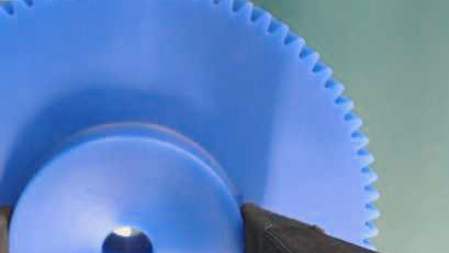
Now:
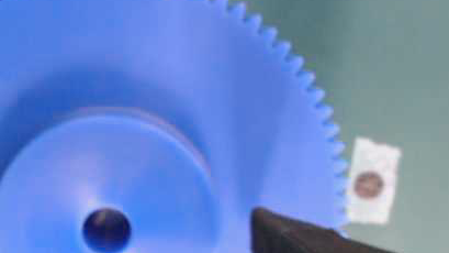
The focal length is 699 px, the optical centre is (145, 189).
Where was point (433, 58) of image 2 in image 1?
[389, 40]
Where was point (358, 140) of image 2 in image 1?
hidden
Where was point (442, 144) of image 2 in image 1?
[401, 119]
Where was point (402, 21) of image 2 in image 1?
[360, 7]
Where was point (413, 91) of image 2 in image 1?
[372, 71]
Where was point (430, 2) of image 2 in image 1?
out of view
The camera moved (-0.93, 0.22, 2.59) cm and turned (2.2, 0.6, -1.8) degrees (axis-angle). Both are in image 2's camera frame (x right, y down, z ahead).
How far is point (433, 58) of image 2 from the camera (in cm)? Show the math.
In image 1: (389, 40)
Lens distortion: small
Corrected for the turn = (389, 40) rotated by (-2.2, -0.6, 1.8) degrees = (383, 76)
Parallax in x = 383 - 433 = -50 px
Pixels from centre = 383 - 145 = 238 px
Depth = (focal length * move right - pixels from centre * move ahead) / parallax = (699 * (-0.93) - 238 * 2.59) / (-50) = (-650.07 - 616.42) / (-50) = -1266.49 / (-50) = 25.3 cm
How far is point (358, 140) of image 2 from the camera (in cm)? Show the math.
In image 1: hidden, so can't triangulate
Depth by eye ≈ 25.6 cm
